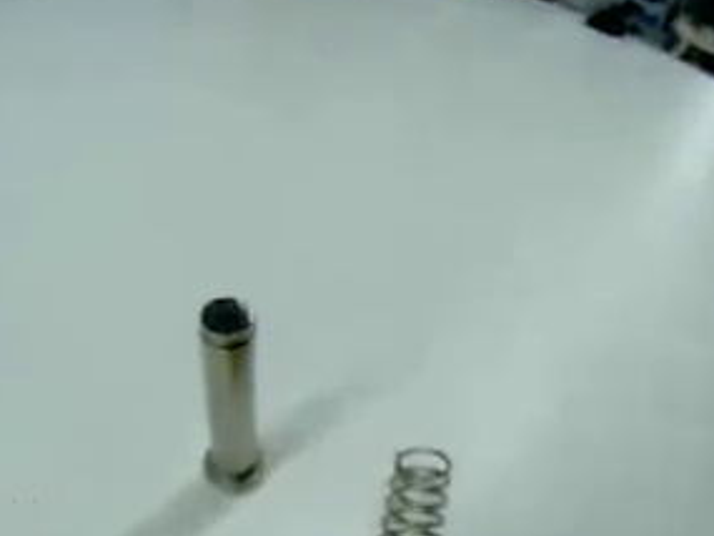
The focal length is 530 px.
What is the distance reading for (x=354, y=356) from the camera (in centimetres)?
17.4

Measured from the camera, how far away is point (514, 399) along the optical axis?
0.17m

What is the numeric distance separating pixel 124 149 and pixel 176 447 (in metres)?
0.18

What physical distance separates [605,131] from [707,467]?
1.154 feet

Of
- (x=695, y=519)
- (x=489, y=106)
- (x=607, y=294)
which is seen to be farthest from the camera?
(x=489, y=106)

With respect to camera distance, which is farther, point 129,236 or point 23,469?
point 129,236

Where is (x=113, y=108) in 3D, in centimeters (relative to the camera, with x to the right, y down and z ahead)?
(-15.3, -10.1, 29.9)

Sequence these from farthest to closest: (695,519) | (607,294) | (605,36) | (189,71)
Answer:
(605,36), (189,71), (607,294), (695,519)

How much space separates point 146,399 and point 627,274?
0.23m

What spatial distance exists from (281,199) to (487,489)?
0.517 feet

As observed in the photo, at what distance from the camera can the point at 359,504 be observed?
13.2 centimetres

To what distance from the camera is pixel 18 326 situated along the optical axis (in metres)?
0.16

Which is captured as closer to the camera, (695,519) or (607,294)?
(695,519)

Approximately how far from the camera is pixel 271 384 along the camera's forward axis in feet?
0.52

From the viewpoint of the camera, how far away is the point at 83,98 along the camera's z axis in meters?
0.31

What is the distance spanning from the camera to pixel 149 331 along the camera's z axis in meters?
0.17

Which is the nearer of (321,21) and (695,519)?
(695,519)

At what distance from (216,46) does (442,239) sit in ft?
0.99

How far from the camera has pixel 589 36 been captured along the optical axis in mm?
971

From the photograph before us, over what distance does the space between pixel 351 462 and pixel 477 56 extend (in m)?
0.51

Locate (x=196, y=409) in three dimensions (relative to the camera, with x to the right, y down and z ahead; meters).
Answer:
(-0.048, 0.040, 0.147)

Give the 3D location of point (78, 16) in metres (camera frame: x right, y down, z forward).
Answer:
(-0.312, -0.284, 0.488)

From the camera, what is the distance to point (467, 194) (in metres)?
0.28
